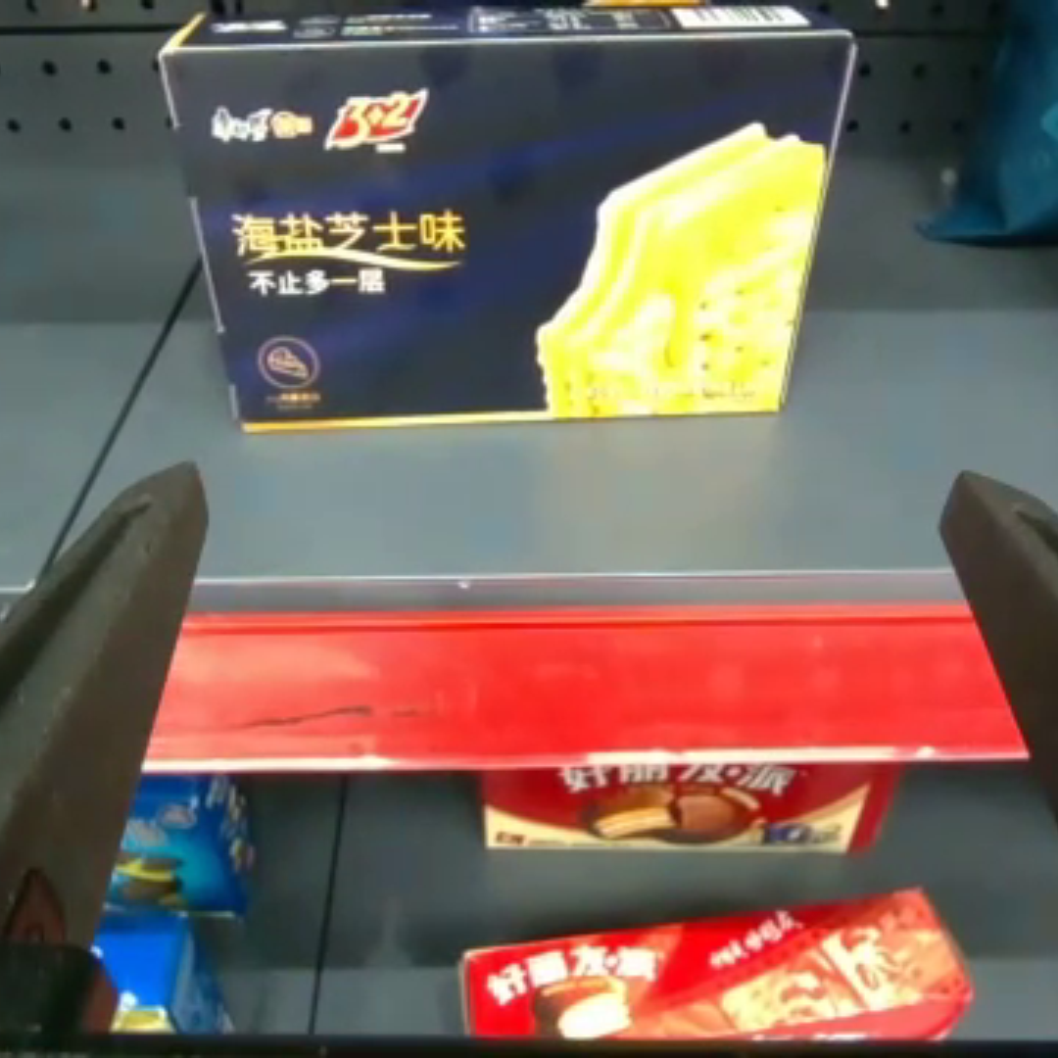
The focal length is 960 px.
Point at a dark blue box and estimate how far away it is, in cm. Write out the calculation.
Pixel: (504, 218)
Edge pixels: (195, 224), (823, 202)
Apparent span = √((823 − 195)² + (224 − 202)²) = 628 px
Real span ≈ 15.7 cm
Depth = focal length × real span ÷ apparent span = 960 × 15.7 ÷ 628 = 24.0 cm
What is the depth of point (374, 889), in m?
0.598
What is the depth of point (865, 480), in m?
0.258
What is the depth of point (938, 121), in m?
0.429
